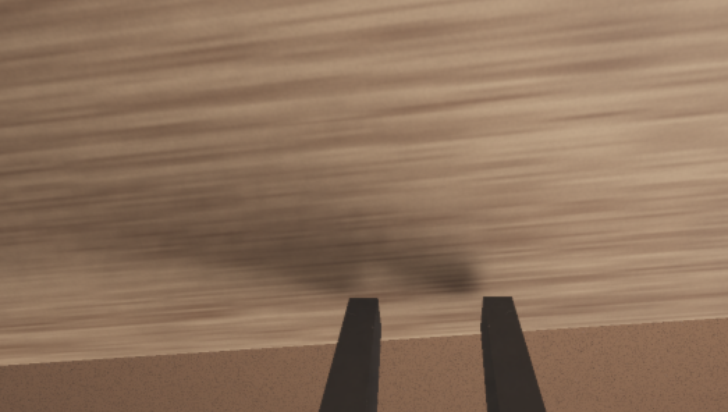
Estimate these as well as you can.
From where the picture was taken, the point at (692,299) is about 5.1 inches away.
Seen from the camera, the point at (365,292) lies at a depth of 5.5 inches.
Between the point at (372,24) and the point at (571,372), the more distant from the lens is the point at (571,372).
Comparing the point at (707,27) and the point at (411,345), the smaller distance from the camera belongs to the point at (707,27).
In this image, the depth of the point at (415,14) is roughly 3.5 inches.
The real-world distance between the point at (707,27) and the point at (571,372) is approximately 63.2 inches.
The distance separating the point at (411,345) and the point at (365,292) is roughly 54.6 inches.
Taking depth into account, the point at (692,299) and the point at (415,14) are 4.2 inches apart.
